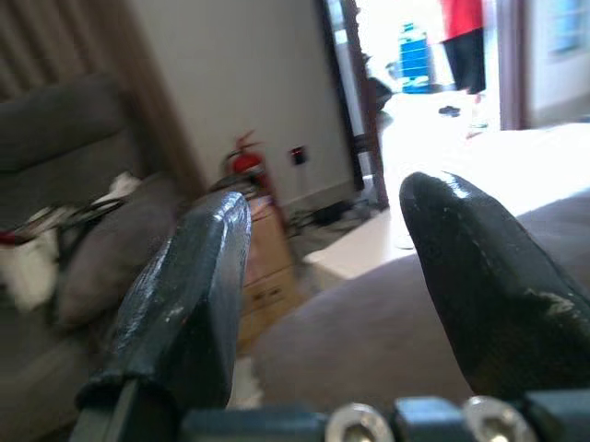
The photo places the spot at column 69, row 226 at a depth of 85.1 centimetres.
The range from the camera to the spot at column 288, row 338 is 36.9 centimetres.
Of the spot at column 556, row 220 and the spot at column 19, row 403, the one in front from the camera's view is the spot at column 556, row 220.
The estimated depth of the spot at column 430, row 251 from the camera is 8.4 centimetres.
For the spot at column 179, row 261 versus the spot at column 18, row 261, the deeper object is the spot at column 18, row 261.
